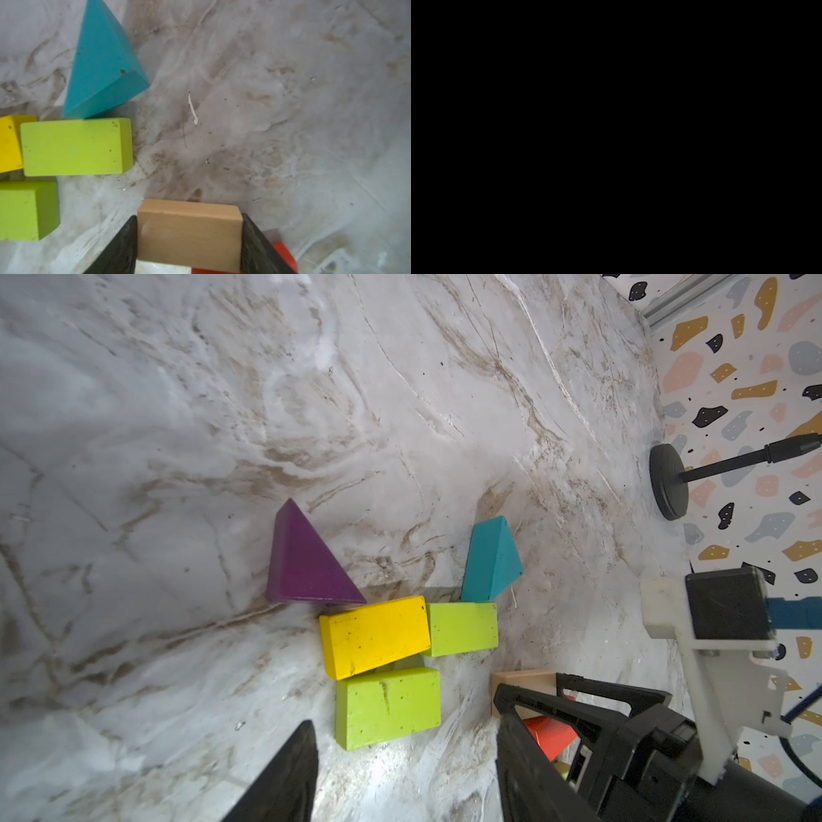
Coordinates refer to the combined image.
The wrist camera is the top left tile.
What's the fingertip-to-target distance if the target is the tan brick at <189, 237>?
=> 0.4 inches.
